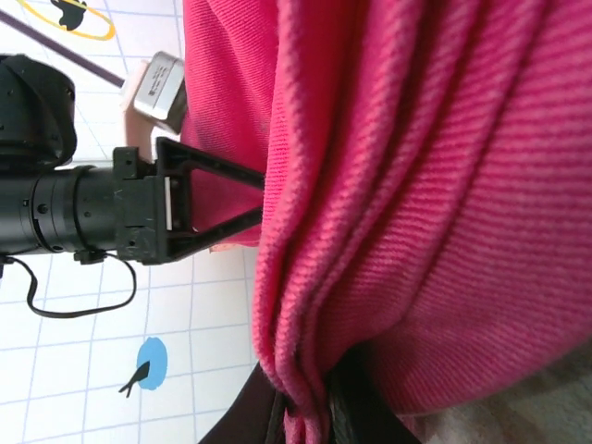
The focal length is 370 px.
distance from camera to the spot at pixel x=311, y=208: 6 cm
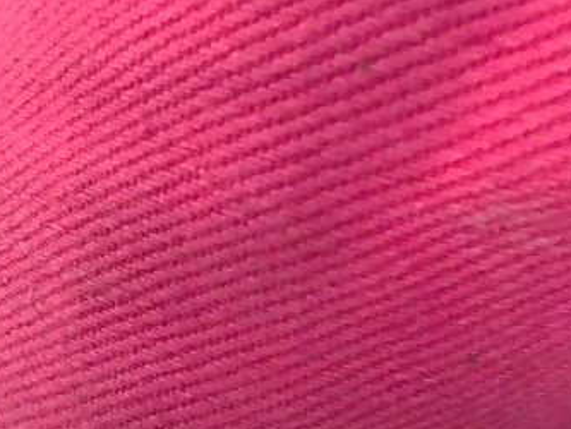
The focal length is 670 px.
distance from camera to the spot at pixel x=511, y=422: 8 cm
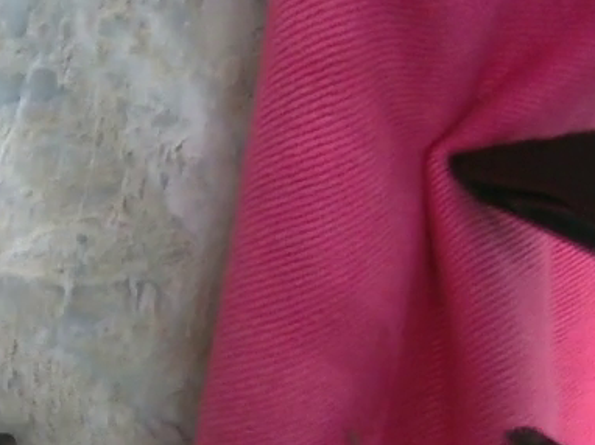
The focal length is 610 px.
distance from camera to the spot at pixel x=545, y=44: 12 cm
